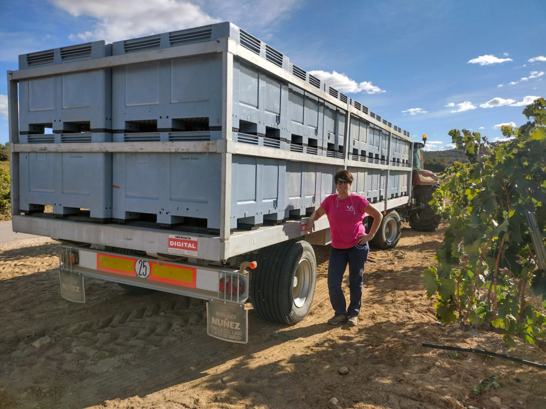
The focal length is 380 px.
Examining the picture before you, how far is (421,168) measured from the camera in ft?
36.4

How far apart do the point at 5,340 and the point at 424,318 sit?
4.43m

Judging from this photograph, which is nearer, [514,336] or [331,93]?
[514,336]

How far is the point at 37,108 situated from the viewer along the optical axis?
3.81 m

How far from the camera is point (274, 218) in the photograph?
3.71 m

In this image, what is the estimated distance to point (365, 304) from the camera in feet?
16.2

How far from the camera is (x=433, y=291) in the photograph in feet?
10.4

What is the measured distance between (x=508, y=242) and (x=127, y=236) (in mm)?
3055

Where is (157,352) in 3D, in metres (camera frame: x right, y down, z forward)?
(-1.10, 1.41, 3.62)

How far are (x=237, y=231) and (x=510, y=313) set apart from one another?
217 centimetres

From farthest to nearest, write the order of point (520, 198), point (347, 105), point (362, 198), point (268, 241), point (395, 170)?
point (395, 170) > point (347, 105) > point (362, 198) > point (268, 241) > point (520, 198)

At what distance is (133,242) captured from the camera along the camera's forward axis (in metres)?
3.26

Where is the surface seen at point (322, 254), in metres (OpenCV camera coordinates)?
(0.99, 0.99, 7.59)

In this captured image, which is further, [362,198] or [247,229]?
[362,198]

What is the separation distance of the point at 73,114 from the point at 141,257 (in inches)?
58.3

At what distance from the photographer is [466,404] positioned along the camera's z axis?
271 cm

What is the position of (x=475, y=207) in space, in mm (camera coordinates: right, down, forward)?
(1543, 26, 2908)

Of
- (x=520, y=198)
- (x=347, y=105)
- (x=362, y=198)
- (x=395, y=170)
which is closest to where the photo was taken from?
(x=520, y=198)

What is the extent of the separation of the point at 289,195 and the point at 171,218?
1.28 metres

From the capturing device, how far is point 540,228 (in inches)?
114

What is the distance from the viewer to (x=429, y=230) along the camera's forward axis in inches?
425

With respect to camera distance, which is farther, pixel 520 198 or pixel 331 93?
pixel 331 93

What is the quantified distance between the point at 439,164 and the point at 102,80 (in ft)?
162
